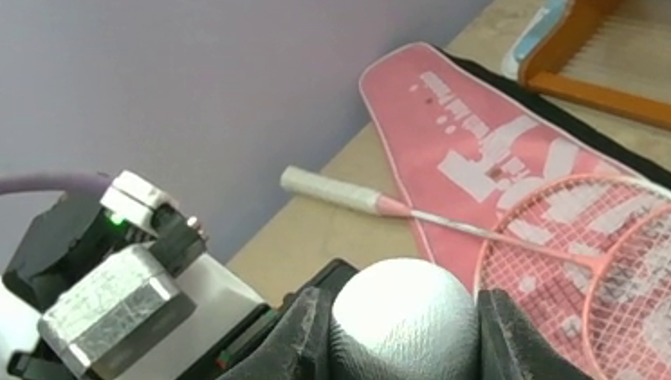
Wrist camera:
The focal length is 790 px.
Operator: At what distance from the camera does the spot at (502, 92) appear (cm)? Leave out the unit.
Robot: 80.4
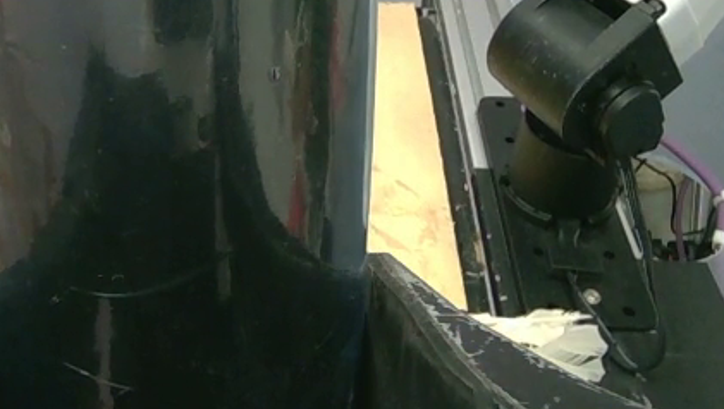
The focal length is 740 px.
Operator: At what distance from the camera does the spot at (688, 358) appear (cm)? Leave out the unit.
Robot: 42.0
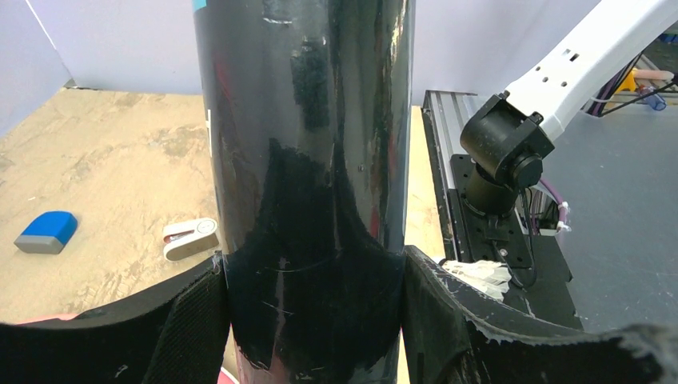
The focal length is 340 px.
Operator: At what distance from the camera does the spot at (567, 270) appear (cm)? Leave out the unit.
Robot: 39.5
